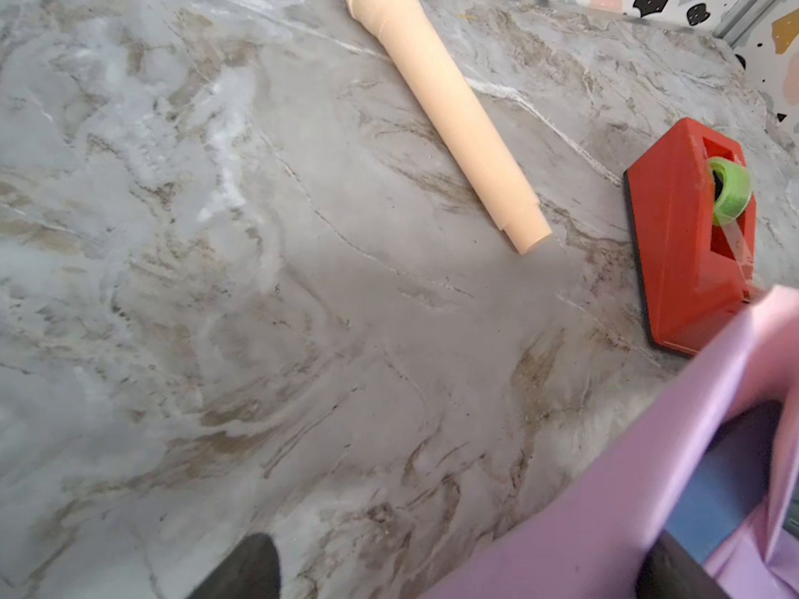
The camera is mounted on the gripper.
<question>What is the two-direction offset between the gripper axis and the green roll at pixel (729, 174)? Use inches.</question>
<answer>7.3 in to the right, 0.4 in up.</answer>
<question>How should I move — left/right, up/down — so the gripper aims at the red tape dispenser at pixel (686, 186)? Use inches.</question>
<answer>6.4 in to the right, 0.0 in up.</answer>
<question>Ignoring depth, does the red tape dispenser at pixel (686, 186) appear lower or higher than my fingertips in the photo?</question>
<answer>Higher.</answer>
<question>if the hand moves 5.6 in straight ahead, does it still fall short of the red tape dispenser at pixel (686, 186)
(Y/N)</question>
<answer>Y.</answer>
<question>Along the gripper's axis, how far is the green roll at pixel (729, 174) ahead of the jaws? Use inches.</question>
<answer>About 10.0 in.</answer>
